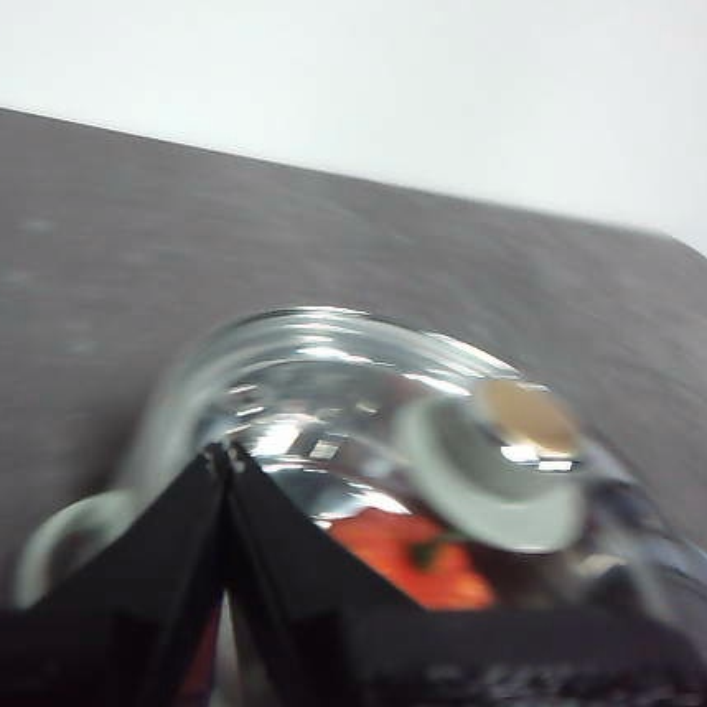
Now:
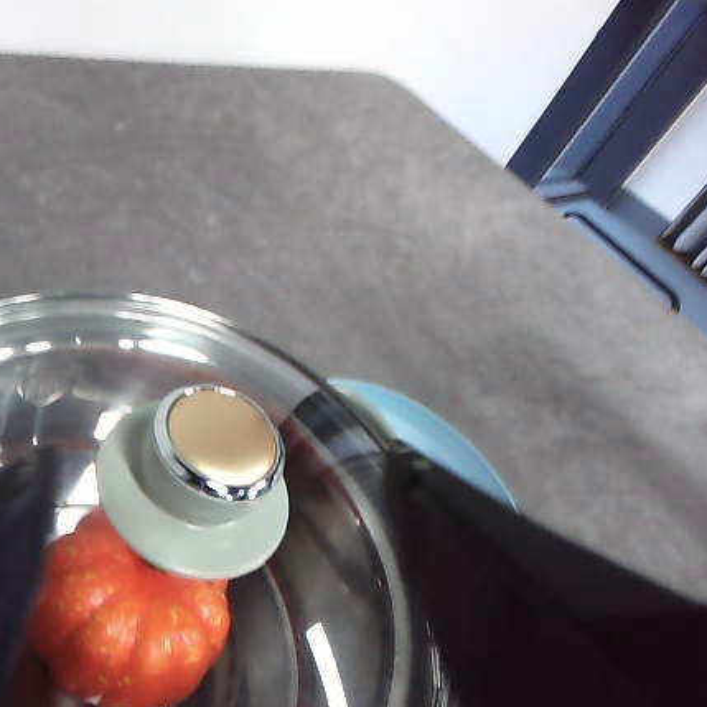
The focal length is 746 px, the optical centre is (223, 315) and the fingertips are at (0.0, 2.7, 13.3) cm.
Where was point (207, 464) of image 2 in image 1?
[518, 432]
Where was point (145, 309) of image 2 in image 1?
[440, 350]
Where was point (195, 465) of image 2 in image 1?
[507, 430]
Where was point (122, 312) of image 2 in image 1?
[420, 349]
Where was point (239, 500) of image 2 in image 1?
[539, 471]
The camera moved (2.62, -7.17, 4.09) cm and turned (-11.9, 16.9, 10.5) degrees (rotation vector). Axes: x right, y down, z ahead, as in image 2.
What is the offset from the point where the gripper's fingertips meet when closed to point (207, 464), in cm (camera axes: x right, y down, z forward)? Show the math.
In image 1: (518, 432)
Lens distortion: small
With the camera's turn undone = (518, 432) rotated by (11.9, -16.9, -10.5) degrees = (285, 241)
Parallax in y = 241 - 464 = -223 px
Pixels from centre = 241 - 315 = -74 px
Depth = (focal length × move down - pixels from centre × move ahead) / parallax = (746 × (-7.17) - (-74) × 4.09) / (-223) = (-5348.82 - (-302.66)) / (-223) = -5046.16 / (-223) = 22.6 cm
Right of the camera = (x - centre x) × depth / focal length = (207 - 223) × 22.6 / 746 = -0.5 cm
Down from the camera = (y - centre y) × depth / focal length = (464 - 315) × 22.6 / 746 = 4.5 cm
From the fingertips = (right, down, depth) - fingertips = (-0.5, 4.5, 22.6) - (0.0, 2.7, 13.3) = (-0.5, 1.8, 9.3) cm
If I closed now, would that point be between the fingertips? no
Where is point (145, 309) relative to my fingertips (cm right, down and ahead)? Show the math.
In image 1: (440, 350)
Lens distortion: small
With the camera's turn undone = (440, 350) rotated by (11.9, -16.9, -10.5) degrees = (205, 176)
Parallax in y = 176 - 309 = -133 px
Pixels from centre = 176 - 315 = -139 px
Depth = (focal length × move down - pixels from centre × move ahead) / parallax = (746 × (-7.17) - (-139) × 4.09) / (-133) = (-5348.82 - (-568.51)) / (-133) = -4780.31 / (-133) = 35.9 cm
Right of the camera = (x - centre x) × depth / focal length = (145 - 223) × 35.9 / 746 = -3.8 cm
Down from the camera = (y - centre y) × depth / focal length = (309 - 315) × 35.9 / 746 = -0.3 cm
From the fingertips = (right, down, depth) - fingertips = (-3.8, -0.3, 35.9) - (0.0, 2.7, 13.3) = (-3.8, -3.0, 22.6) cm
If I closed now, would that point be between the fingertips? no
